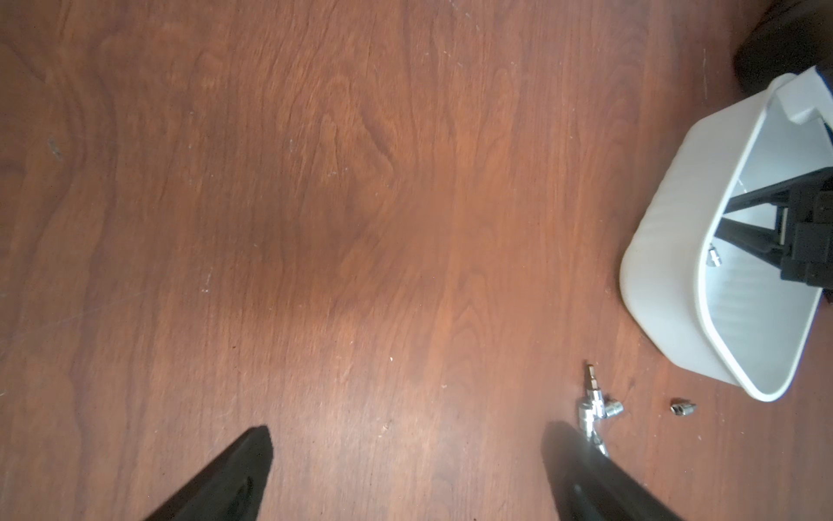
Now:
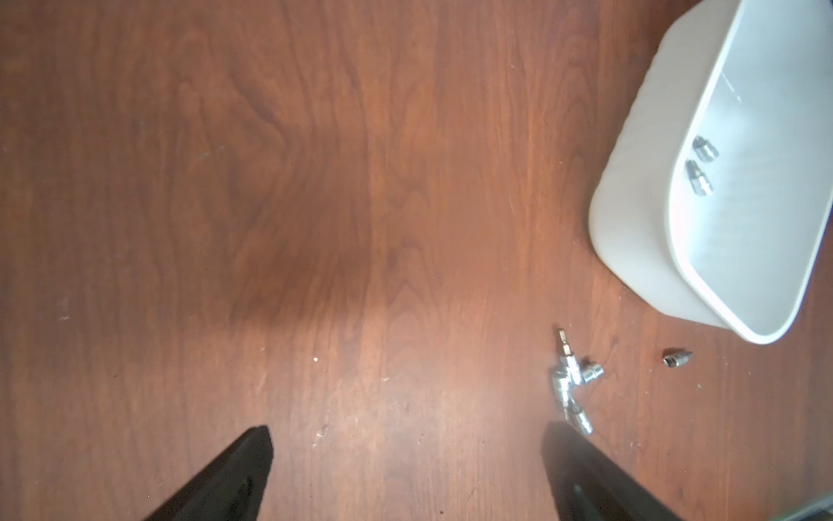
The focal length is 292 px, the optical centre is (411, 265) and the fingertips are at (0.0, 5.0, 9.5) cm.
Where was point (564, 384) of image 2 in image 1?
[590, 416]
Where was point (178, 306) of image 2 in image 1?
[292, 294]
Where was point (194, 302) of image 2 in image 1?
[305, 294]
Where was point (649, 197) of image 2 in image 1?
[681, 261]
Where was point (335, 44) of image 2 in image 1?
[441, 101]
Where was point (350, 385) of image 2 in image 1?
[415, 387]
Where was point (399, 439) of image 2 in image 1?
[448, 443]
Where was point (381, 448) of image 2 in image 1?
[432, 449]
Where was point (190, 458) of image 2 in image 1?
[280, 430]
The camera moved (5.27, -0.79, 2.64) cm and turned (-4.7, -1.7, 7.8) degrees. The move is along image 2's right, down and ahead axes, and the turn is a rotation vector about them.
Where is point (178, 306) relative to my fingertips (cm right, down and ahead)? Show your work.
Same point in image 1: (292, 294)
Lens distortion: small
Without the rotation = (292, 294) rotated by (4.7, 1.7, -7.8) degrees = (306, 285)
Disparity in x = 306 - 178 = 128 px
Pixels from centre = 306 - 411 = -105 px
Depth = (focal length × move right - pixels from centre × move ahead) / disparity = (292 × 5.27 - (-105) × 2.64) / 128 = (1538.84 - (-277.2)) / 128 = 1816.04 / 128 = 14.2 cm
Right of the camera ≈ -11.3 cm
Down from the camera ≈ 1.8 cm
From the fingertips = (right, down, depth) - fingertips = (-11.3, 1.8, 14.2) - (0.0, 5.0, 9.5) = (-11.3, -3.2, 4.7) cm
Between the fingers? no
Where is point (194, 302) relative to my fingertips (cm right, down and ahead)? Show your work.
Same point in image 1: (305, 294)
Lens distortion: small
Without the rotation = (305, 294) rotated by (4.7, 1.7, -7.8) degrees = (319, 283)
Disparity in x = 319 - 194 = 125 px
Pixels from centre = 319 - 411 = -92 px
Depth = (focal length × move right - pixels from centre × move ahead) / disparity = (292 × 5.27 - (-92) × 2.64) / 125 = (1538.84 - (-242.88)) / 125 = 1781.72 / 125 = 14.3 cm
Right of the camera = (x - centre x) × depth / focal length = (194 - 411) × 14.3 / 292 = -10.6 cm
Down from the camera = (y - centre y) × depth / focal length = (302 - 265) × 14.3 / 292 = 1.8 cm
From the fingertips = (right, down, depth) - fingertips = (-10.6, 1.8, 14.3) - (0.0, 5.0, 9.5) = (-10.6, -3.2, 4.8) cm
Between the fingers? no
